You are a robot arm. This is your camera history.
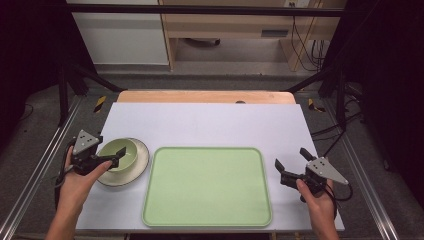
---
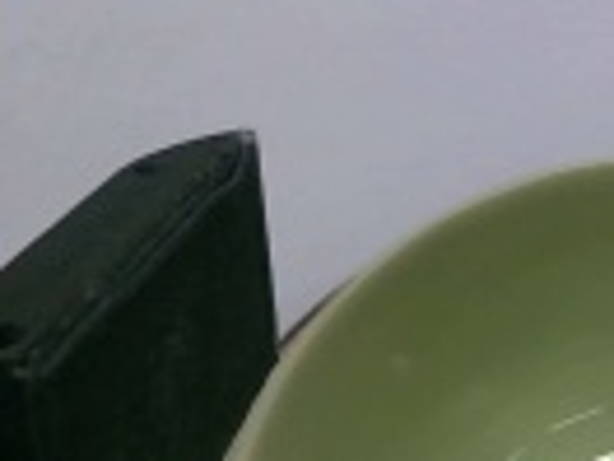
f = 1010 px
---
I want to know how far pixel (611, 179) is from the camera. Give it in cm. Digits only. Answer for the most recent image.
16.5
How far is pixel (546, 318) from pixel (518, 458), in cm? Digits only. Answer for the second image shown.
3.0
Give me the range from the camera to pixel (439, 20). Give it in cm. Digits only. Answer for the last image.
31.2
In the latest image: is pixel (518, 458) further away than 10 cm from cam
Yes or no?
yes
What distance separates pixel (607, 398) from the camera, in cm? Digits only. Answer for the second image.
19.2
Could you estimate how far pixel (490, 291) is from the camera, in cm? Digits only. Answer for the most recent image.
17.7
